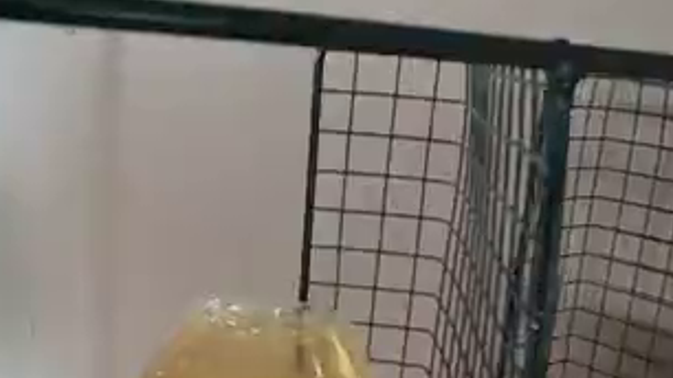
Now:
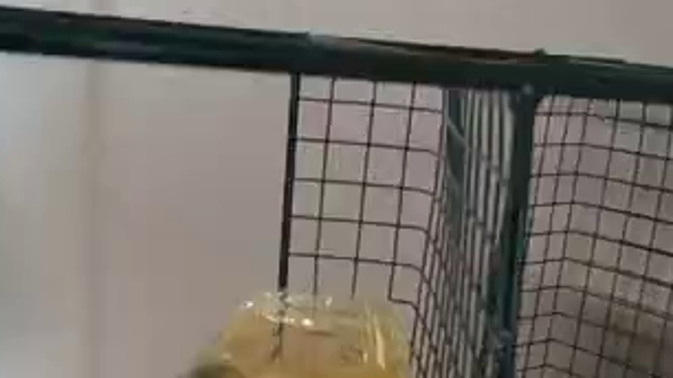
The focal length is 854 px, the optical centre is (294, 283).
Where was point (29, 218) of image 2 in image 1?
[42, 218]
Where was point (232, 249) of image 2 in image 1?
[246, 247]
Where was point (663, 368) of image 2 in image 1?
out of view
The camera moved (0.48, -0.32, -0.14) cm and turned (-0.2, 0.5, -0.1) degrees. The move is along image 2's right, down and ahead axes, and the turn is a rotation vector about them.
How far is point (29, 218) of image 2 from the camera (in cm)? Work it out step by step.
Same point in image 1: (42, 218)
Lens distortion: small
Corrected for the turn = (42, 218) rotated by (0.2, -0.5, 0.1) degrees = (34, 214)
Disparity in x = 34 − 29 = 5 px, too small to triangulate
Estimated depth ≈ 92.3 cm
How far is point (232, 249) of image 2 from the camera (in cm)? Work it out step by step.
Same point in image 1: (246, 247)
Lens distortion: small
Corrected for the turn = (246, 247) rotated by (0.2, -0.5, 0.1) degrees = (239, 244)
Disparity in x = 239 − 232 = 7 px, too small to triangulate
Estimated depth ≈ 61.1 cm
